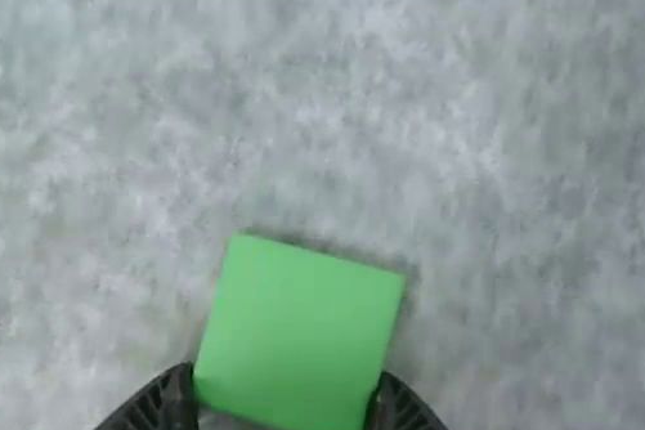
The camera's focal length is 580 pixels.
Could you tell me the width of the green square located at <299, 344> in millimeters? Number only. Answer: 35
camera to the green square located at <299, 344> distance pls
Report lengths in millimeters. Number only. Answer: 114
